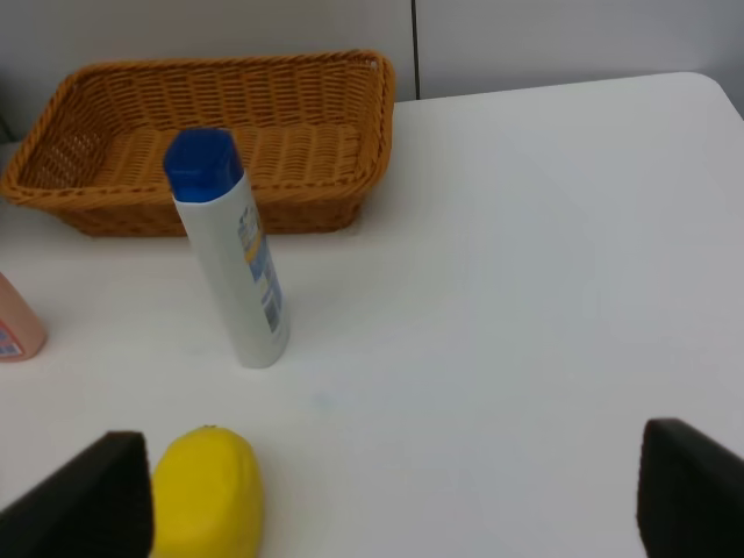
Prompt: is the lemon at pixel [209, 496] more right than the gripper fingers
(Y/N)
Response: N

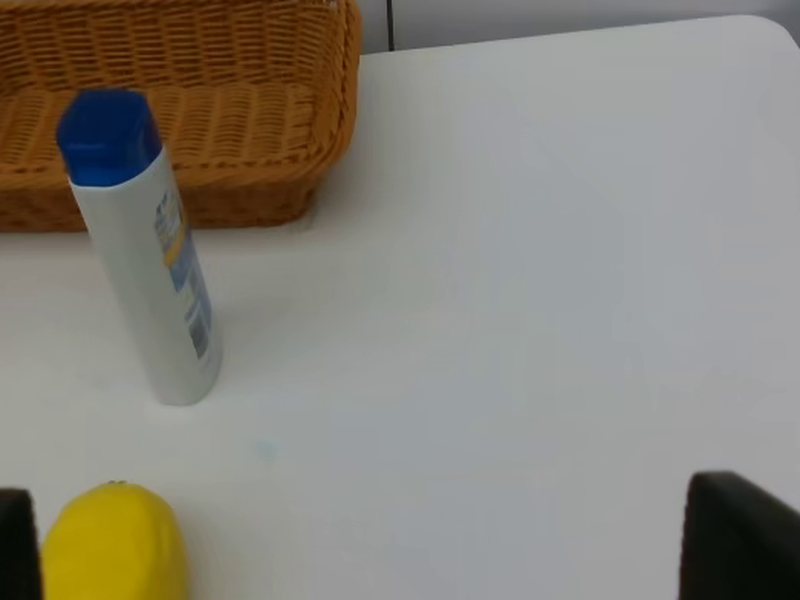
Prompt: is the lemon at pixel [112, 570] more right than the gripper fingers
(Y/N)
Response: N

